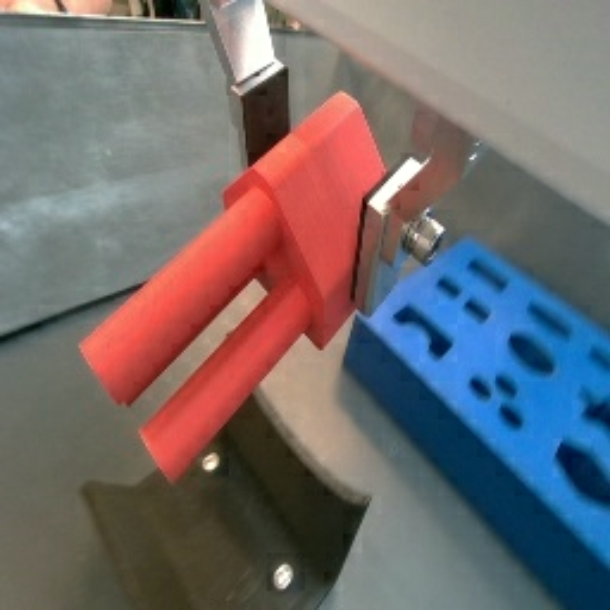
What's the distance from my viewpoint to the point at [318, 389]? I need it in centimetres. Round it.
It's about 34 cm away.

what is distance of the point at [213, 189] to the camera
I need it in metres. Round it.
I'd say 0.43 m.

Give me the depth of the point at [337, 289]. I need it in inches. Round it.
Looks like 5 in.

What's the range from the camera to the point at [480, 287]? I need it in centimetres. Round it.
40 cm.

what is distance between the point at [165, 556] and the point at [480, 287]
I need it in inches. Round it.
I'd say 14 in.

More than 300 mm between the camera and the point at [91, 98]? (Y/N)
Y

